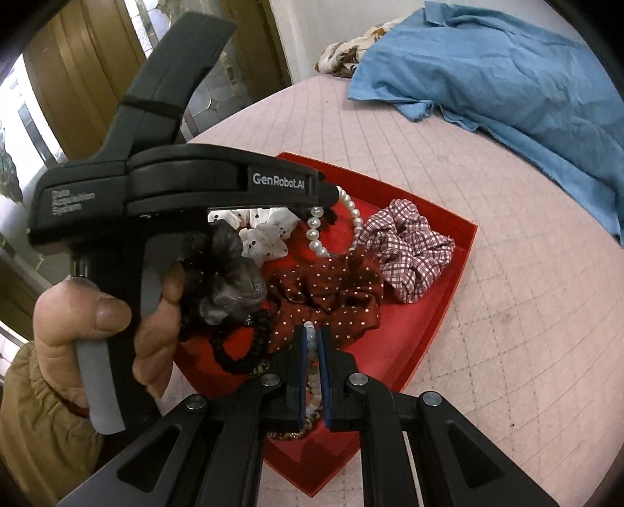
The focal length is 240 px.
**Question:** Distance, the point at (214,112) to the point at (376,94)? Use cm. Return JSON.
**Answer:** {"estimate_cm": 70.3}

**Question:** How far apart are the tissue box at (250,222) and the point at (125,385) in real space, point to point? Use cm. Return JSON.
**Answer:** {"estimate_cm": null}

